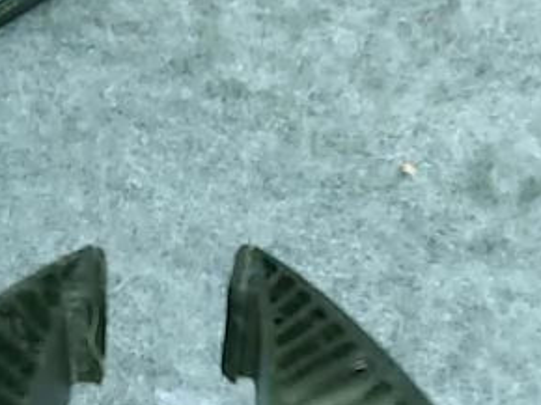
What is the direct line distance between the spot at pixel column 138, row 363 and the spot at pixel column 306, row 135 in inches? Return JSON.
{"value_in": 2.5}
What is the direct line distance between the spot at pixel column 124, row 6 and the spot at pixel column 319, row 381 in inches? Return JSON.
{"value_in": 4.4}
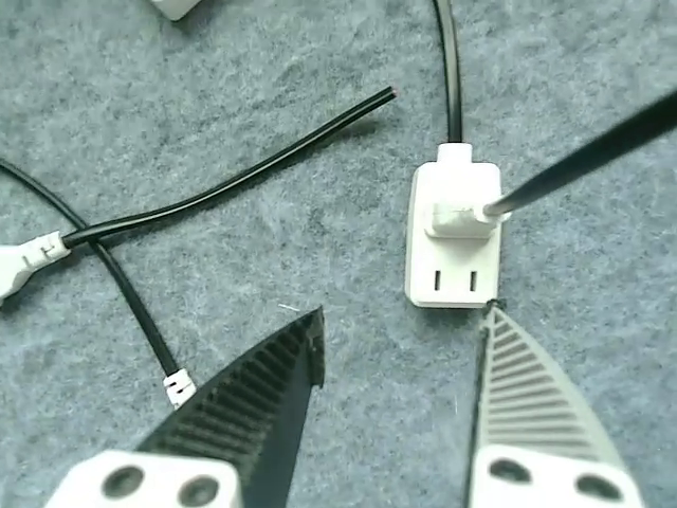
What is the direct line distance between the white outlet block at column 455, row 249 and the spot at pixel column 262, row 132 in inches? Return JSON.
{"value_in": 3.2}
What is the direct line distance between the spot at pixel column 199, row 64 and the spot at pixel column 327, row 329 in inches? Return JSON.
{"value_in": 4.3}
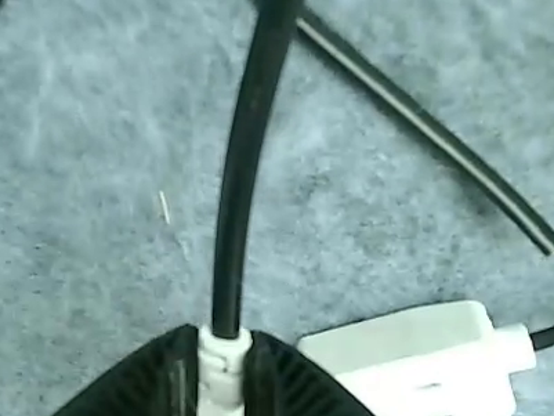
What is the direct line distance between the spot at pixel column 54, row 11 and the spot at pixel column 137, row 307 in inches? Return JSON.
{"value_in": 2.9}
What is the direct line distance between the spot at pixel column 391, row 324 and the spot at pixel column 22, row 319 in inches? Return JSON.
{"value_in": 3.8}
